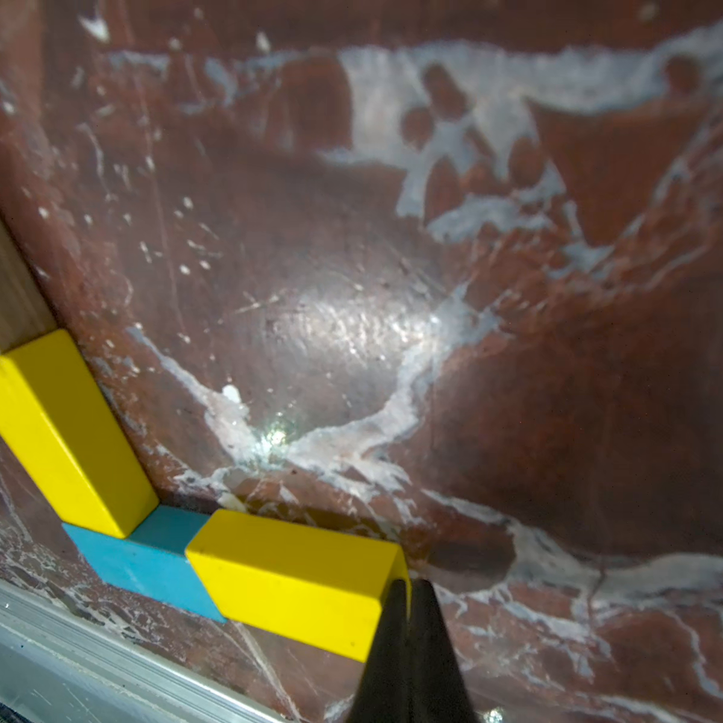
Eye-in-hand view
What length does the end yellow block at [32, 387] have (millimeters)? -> 59
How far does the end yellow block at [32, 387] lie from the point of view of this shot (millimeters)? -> 101
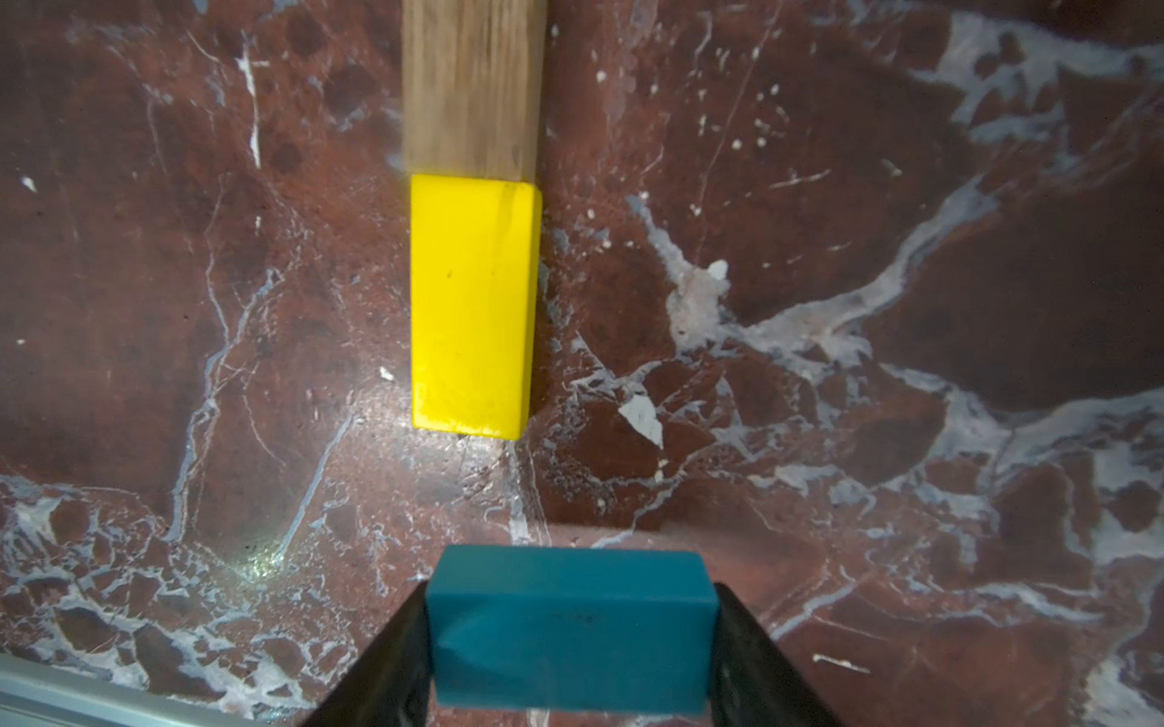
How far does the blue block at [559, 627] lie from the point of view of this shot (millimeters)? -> 84
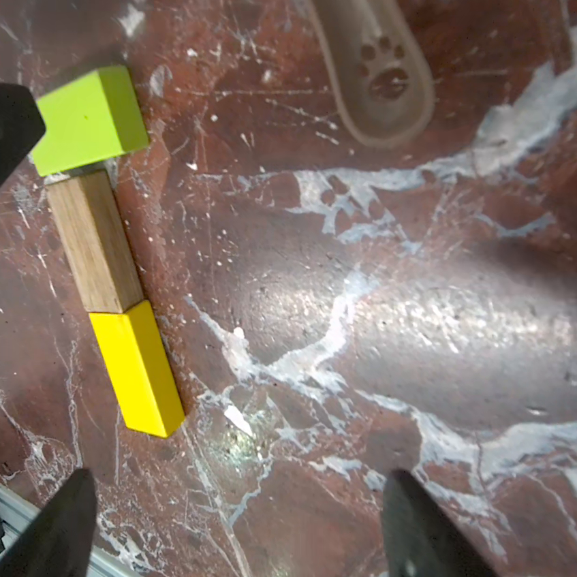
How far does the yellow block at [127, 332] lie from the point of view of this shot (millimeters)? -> 210
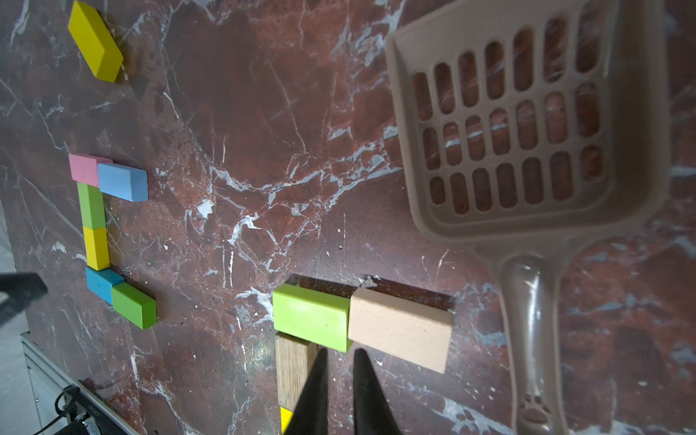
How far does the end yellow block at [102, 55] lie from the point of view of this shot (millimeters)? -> 223
